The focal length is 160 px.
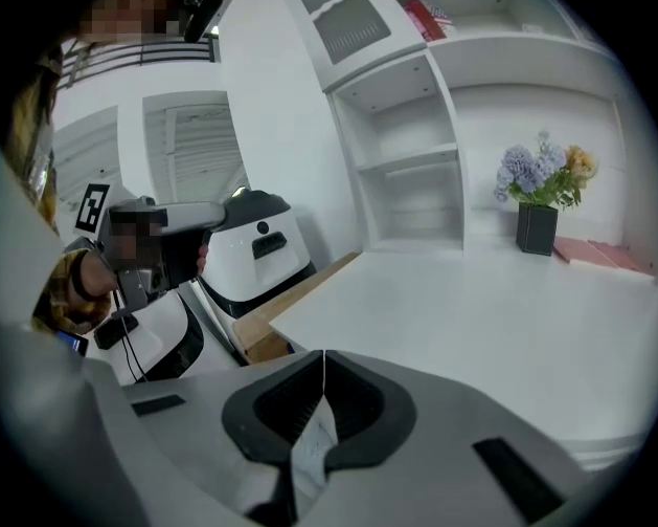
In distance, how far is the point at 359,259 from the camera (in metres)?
0.46

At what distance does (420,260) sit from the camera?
349 millimetres

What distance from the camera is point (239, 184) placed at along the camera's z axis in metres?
3.90

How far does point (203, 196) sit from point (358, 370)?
16.413ft

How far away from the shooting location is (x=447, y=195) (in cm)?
44.6

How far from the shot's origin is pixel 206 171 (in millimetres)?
2412

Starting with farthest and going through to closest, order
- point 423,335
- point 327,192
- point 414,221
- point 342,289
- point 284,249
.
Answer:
point 327,192
point 284,249
point 414,221
point 342,289
point 423,335

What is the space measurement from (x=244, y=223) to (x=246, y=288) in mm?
249

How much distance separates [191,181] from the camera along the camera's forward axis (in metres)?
2.42

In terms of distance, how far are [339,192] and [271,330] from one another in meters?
0.66

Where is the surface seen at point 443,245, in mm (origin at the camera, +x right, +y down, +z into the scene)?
(306, -50, 371)

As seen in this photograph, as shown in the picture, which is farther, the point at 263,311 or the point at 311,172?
the point at 311,172

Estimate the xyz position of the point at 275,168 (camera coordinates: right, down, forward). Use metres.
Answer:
(-0.356, -0.642, 0.943)

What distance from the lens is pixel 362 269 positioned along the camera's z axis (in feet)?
1.28

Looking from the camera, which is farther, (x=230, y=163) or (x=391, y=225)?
(x=230, y=163)

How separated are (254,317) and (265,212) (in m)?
0.42

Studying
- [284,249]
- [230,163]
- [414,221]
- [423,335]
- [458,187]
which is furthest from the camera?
[230,163]

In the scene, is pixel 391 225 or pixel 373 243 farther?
pixel 391 225

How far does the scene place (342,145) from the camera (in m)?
0.38

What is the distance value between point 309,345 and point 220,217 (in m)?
0.20

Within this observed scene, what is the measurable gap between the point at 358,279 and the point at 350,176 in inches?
11.34

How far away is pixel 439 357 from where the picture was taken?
0.448 ft

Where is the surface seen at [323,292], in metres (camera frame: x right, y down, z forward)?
(-0.011, 0.064, 0.341)
